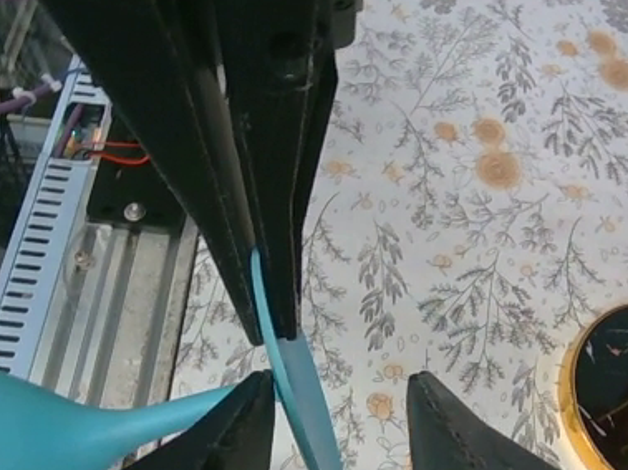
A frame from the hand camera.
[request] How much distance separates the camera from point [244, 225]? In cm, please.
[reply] Looks like 15 centimetres.
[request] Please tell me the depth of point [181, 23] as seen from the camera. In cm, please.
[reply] It's 12 centimetres away.
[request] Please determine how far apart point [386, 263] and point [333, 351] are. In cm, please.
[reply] About 8 centimetres.
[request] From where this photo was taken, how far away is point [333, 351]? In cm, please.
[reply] The depth is 45 centimetres.
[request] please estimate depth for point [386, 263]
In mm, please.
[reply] I'd estimate 490 millimetres.
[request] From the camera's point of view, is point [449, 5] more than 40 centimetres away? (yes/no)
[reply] Yes.
